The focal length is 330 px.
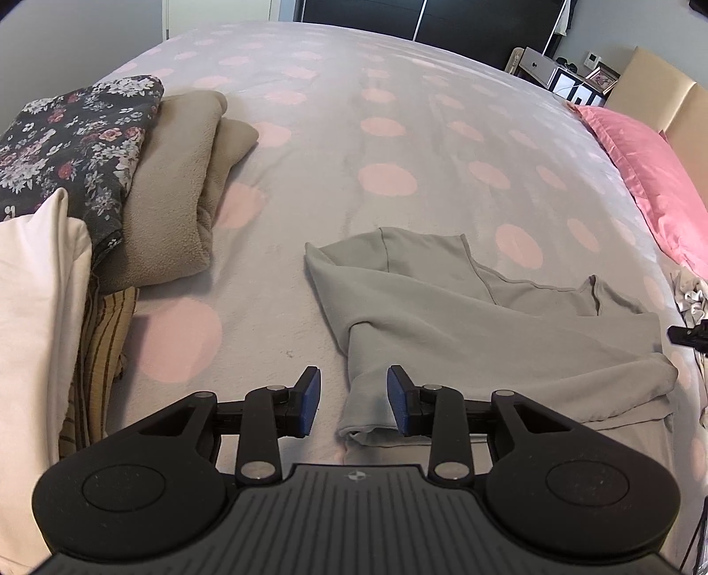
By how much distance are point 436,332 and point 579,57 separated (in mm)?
2349

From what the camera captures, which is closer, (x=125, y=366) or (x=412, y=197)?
(x=125, y=366)

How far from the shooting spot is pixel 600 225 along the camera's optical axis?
46.7cm

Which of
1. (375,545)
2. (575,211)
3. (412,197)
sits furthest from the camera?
(575,211)

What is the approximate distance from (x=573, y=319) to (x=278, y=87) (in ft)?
1.93

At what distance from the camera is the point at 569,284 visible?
1.145ft

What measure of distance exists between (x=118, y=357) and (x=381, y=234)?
23.7 cm

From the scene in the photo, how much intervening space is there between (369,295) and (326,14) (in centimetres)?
226.1

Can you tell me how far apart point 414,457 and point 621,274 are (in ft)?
1.48

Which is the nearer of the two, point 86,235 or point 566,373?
point 86,235

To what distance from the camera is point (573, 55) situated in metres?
1.38

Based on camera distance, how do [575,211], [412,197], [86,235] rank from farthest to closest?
[575,211]
[412,197]
[86,235]

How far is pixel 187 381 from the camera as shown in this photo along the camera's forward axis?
0.669 feet

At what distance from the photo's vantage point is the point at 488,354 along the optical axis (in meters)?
0.25

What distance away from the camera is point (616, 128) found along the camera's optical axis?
0.76 meters

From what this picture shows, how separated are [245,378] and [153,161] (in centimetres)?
19.6

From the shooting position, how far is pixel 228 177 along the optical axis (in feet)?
1.09

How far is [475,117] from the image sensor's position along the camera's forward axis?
59.5 cm

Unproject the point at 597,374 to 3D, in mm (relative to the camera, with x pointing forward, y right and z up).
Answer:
(253, 236, -78)

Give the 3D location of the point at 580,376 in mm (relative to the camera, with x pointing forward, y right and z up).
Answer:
(252, 212, -77)

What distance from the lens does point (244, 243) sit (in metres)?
0.28

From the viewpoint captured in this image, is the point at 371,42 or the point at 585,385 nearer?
the point at 585,385

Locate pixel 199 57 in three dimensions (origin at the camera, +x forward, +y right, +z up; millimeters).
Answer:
(598, -388, 593)
